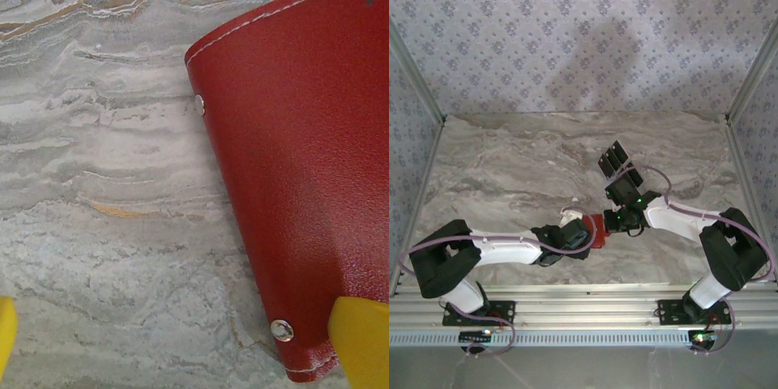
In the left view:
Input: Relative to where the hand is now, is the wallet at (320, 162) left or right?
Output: right
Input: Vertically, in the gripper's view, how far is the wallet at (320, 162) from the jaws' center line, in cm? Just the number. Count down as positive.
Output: -4.1
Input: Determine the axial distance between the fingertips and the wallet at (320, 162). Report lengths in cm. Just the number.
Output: 1.9
